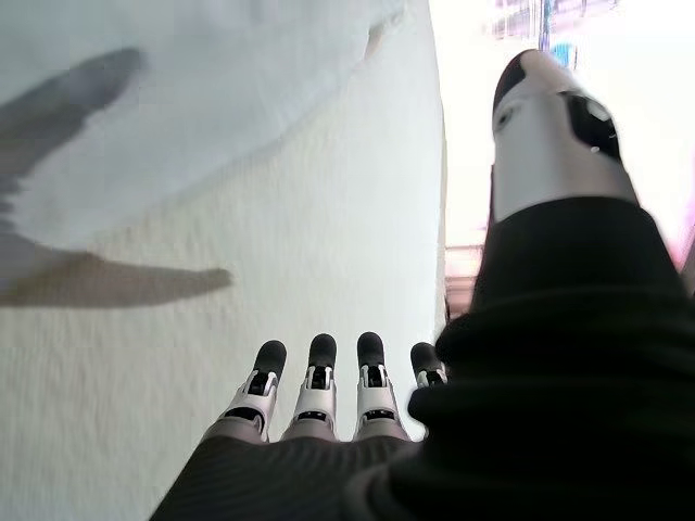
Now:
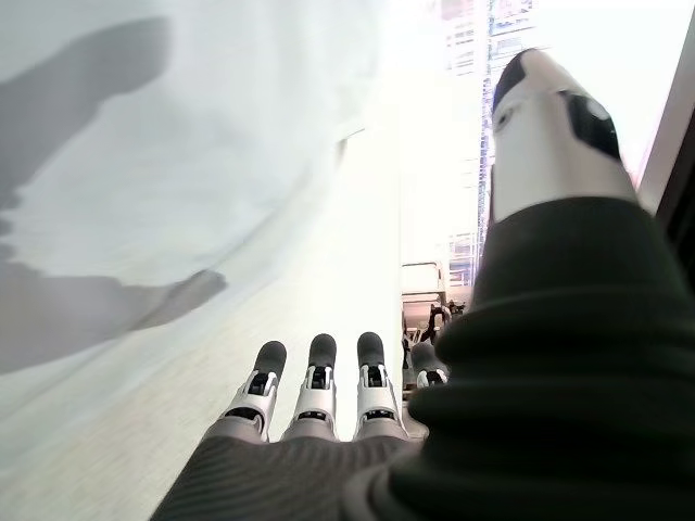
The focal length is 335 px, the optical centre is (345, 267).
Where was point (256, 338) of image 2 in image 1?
[218, 239]
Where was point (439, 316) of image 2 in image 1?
hidden
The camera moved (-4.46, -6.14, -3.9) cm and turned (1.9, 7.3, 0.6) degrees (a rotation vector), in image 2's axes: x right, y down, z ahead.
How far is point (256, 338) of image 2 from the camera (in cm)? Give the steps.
In image 1: (218, 239)
Lens distortion: small
With the camera's turn undone = (218, 239) rotated by (-1.9, -7.3, -0.6) degrees = (167, 250)
Disparity in x = 167 - 256 = -89 px
Pixels from centre = 167 - 345 = -178 px
Depth = (focal length · move right - pixels from centre · move ahead) / disparity = (335 · (-4.46) - (-178) · (-3.9)) / (-89) = (-1494.1 - 694.2) / (-89) = -2188.3 / (-89) = 24.6 cm
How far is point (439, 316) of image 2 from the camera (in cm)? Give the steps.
In image 1: hidden, so can't triangulate
Depth ≈ 317.0 cm
